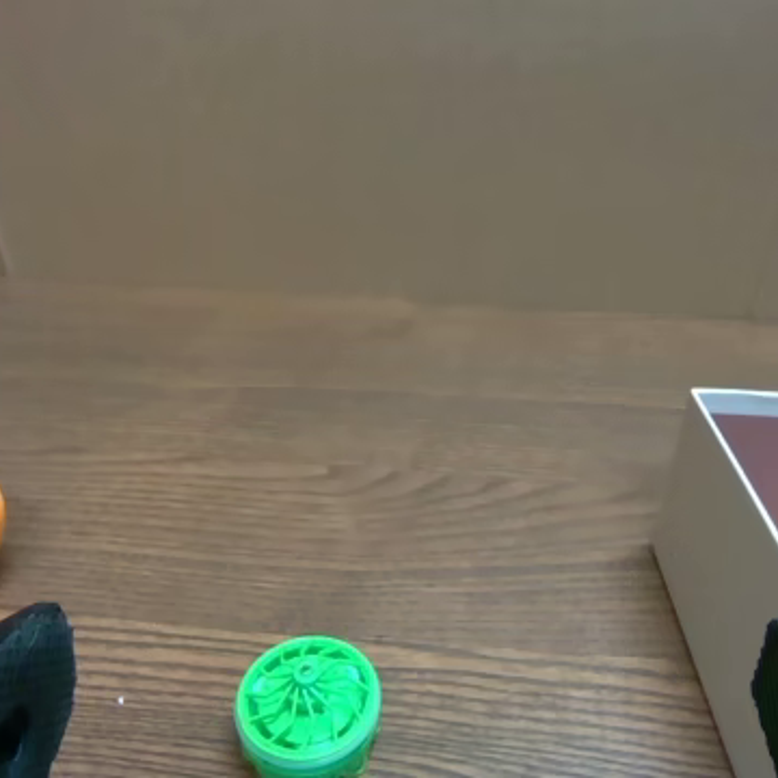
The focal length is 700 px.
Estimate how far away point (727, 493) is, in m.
0.267
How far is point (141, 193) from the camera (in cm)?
58.0
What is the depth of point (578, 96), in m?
0.517
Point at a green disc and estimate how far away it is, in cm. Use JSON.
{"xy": [310, 701], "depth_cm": 24.2}
